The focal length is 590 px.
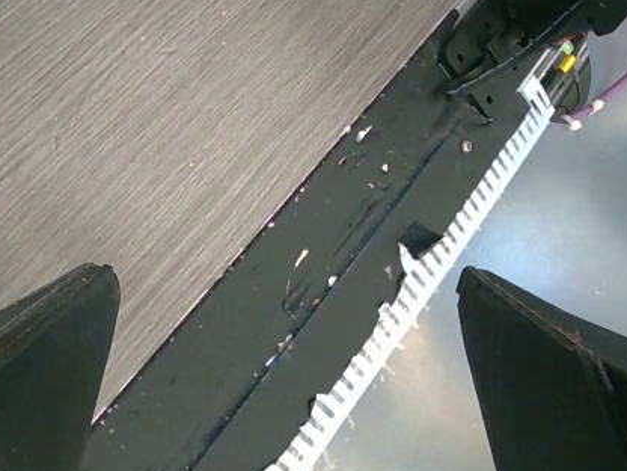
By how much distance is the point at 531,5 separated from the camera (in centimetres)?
43.1

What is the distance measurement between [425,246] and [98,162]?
0.22 meters

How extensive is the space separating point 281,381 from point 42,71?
8.68 inches

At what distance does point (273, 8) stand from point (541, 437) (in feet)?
1.04

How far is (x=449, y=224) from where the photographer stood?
434 mm

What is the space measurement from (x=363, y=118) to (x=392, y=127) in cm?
2.5

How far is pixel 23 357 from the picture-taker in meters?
0.10

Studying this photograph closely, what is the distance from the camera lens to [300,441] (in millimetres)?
375

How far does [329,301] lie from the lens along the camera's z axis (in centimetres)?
38.2

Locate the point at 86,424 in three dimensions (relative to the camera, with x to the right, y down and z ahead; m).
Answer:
(-0.049, 0.041, 0.129)

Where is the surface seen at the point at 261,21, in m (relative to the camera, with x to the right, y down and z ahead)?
(-0.032, -0.131, 0.356)

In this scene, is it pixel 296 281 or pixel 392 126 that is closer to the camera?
pixel 296 281

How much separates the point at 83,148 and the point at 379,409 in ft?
0.83

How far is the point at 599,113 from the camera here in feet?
1.73

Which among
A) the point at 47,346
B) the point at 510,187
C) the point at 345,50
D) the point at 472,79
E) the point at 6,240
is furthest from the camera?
the point at 510,187

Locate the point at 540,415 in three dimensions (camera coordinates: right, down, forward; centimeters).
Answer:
(3.9, 3.1, 10.4)

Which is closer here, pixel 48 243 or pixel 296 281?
pixel 48 243

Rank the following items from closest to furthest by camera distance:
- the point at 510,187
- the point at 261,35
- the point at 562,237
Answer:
the point at 261,35 < the point at 510,187 < the point at 562,237

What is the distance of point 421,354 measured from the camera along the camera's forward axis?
1.390 feet

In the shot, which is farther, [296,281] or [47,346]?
[296,281]

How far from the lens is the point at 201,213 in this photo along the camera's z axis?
33.9cm

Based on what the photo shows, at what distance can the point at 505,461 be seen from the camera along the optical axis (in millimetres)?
121

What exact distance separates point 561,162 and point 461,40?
0.485ft
